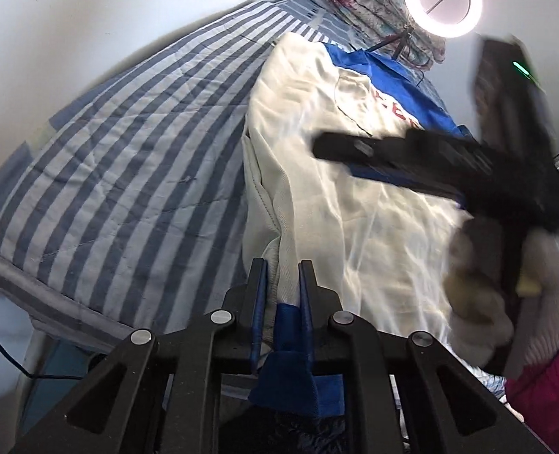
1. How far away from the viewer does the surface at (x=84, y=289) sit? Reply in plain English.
Maybe 123 mm.
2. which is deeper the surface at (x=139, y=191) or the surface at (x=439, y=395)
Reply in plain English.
That's the surface at (x=139, y=191).
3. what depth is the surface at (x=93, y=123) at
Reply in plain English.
Roughly 160 mm from the viewpoint.
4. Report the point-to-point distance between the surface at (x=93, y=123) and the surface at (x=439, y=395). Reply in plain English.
My estimate is 257 mm.
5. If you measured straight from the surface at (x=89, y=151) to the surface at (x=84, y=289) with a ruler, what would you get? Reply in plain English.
I get 104 mm.
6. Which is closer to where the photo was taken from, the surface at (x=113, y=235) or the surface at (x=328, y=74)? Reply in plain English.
It's the surface at (x=113, y=235).
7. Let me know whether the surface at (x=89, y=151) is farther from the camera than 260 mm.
No
